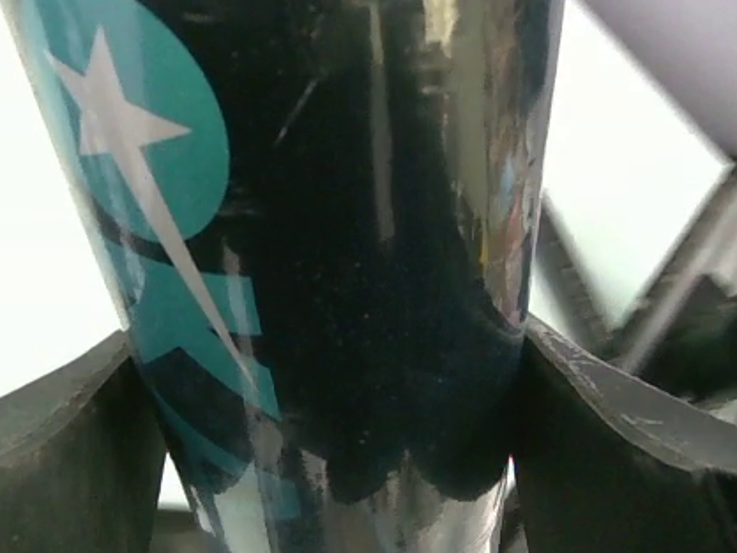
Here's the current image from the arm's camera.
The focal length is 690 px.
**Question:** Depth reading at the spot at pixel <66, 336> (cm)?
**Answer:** 39.9

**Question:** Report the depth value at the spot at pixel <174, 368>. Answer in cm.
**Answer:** 9.4

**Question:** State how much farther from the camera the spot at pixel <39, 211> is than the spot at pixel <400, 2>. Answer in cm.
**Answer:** 35.5

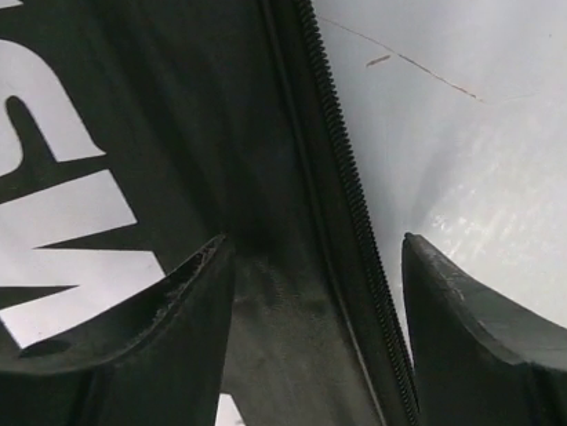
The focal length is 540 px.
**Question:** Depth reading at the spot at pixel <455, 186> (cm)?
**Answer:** 15.6

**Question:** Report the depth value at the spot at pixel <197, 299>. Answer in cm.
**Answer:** 10.8

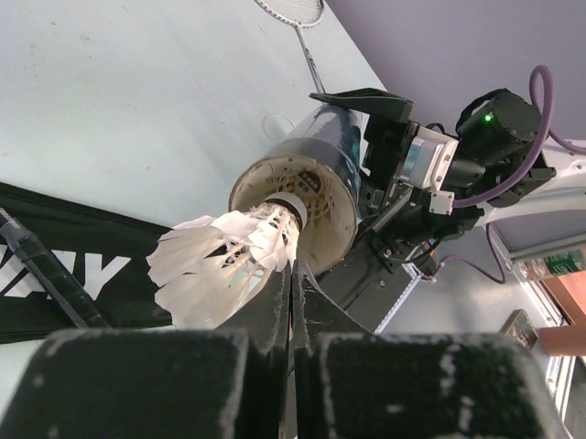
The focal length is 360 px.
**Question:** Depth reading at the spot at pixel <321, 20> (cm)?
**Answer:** 76.7

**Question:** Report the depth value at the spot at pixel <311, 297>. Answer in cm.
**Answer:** 9.9

